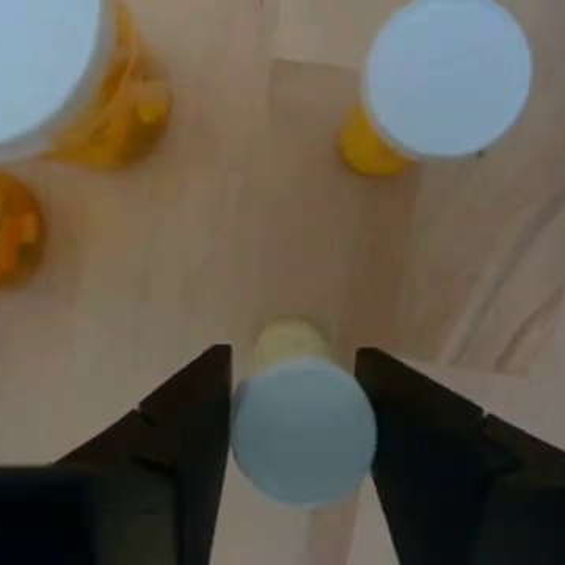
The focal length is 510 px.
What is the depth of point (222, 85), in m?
0.143
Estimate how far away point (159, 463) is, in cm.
6.0
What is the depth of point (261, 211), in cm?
14.7
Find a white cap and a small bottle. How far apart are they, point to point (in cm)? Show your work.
White cap: pixel (449, 57), depth ≈ 7.9 cm
Small bottle: pixel (13, 79), depth ≈ 8.1 cm
Offset across the image ≈ 6.9 cm
Depth offset = 8.1 − 7.9 = 0.2 cm
Total distance = √(offset across the image² + depth offset²) = √(6.9² + 0.2²) = 6.9 cm
